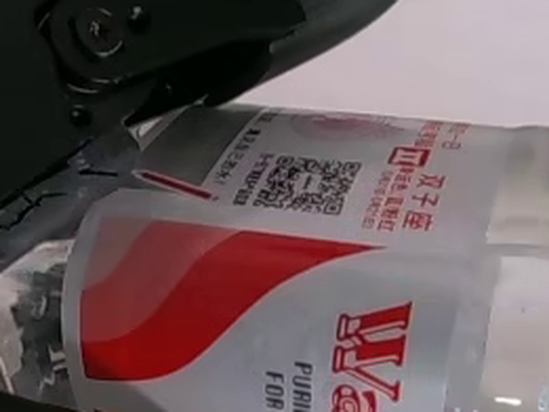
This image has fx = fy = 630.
[INFO] camera-to-spot at (28, 34) distance: 77 millimeters.
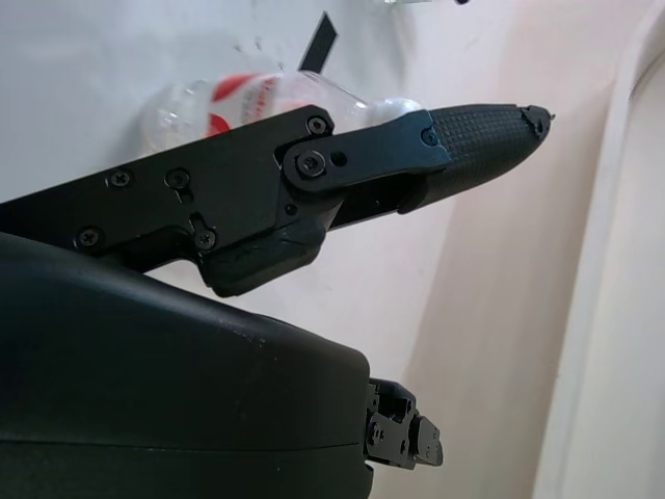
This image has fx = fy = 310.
[INFO] camera-to-spot at (43, 220) distance: 58 millimeters.
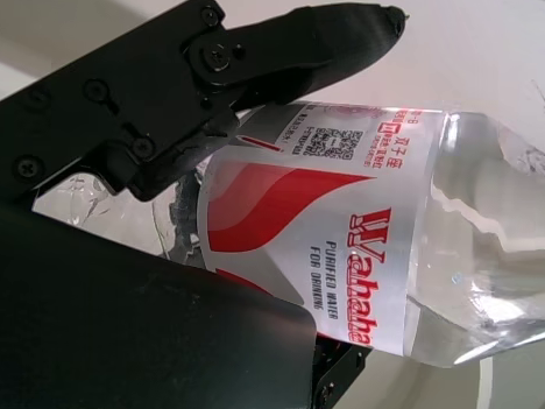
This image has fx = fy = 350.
[INFO] camera-to-spot at (18, 343) distance: 45 millimeters.
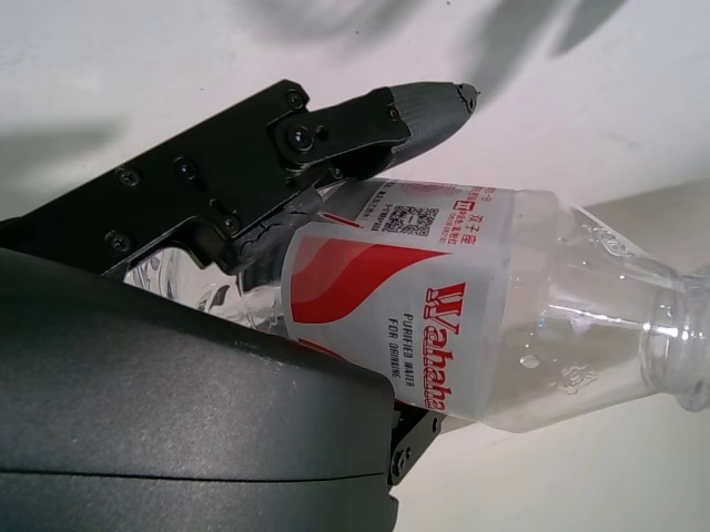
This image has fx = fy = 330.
[INFO] camera-to-spot at (445, 277) distance: 80 millimeters.
